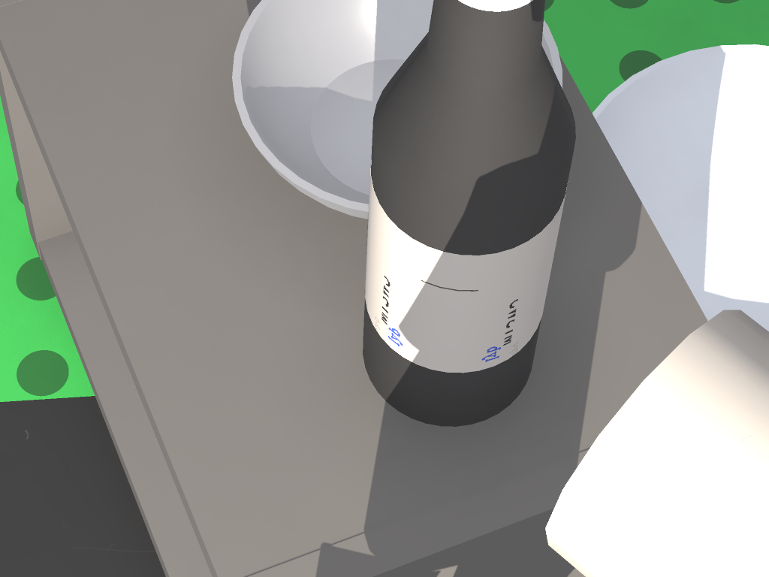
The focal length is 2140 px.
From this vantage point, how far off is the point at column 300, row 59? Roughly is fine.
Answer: 0.79 metres.
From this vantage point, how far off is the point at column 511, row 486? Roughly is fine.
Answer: 0.73 metres.
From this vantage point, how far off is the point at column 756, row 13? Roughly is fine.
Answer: 1.06 metres.
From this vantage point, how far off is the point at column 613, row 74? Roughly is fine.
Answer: 1.04 metres.
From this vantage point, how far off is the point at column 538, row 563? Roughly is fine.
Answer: 0.76 metres.
